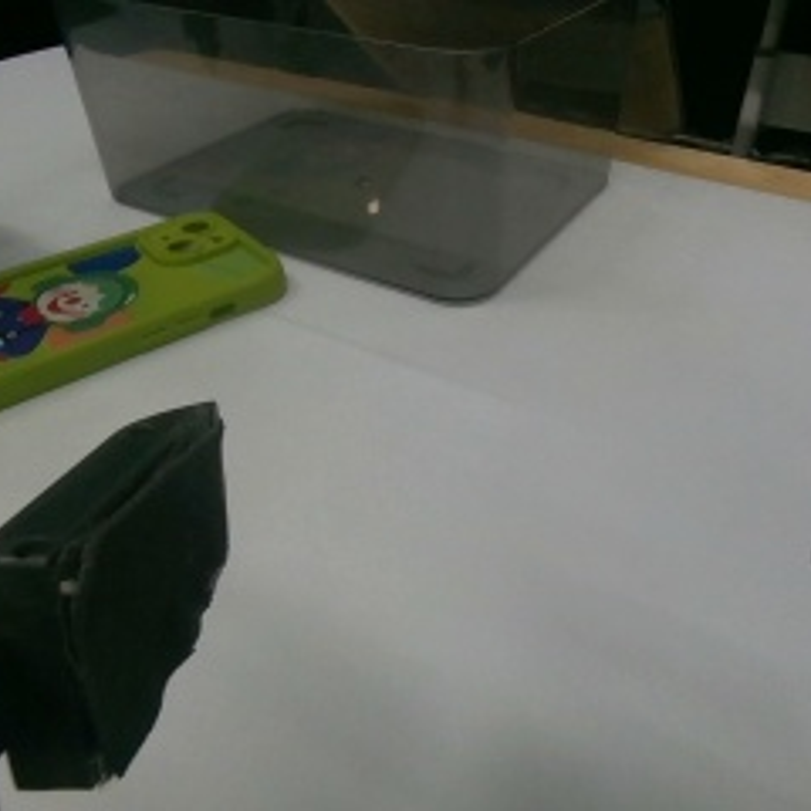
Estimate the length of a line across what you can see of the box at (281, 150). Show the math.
Physical size ≈ 24.4 cm
Endpoints: (99, 150), (603, 150)
Size in pixels = 603 - 99 = 504 px
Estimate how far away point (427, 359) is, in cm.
27.4
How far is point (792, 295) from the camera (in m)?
0.311
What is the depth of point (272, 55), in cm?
27.5
